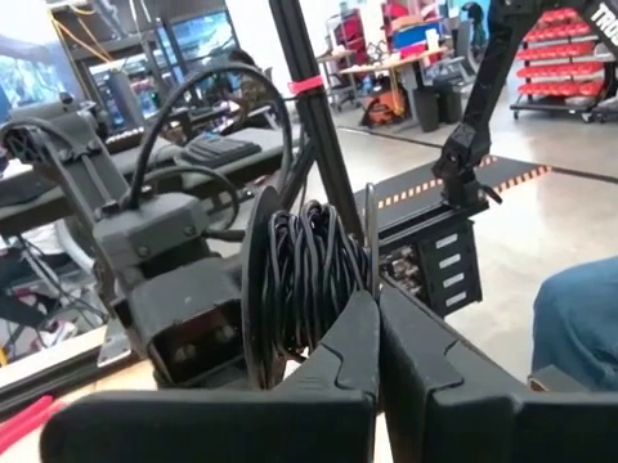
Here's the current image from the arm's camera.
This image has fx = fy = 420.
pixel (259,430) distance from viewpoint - 35 millimeters
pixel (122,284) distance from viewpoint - 245 millimeters
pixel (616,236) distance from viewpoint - 1873 millimeters
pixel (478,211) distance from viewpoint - 796 millimeters
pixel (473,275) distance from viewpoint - 815 millimeters
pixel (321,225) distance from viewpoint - 136 millimeters
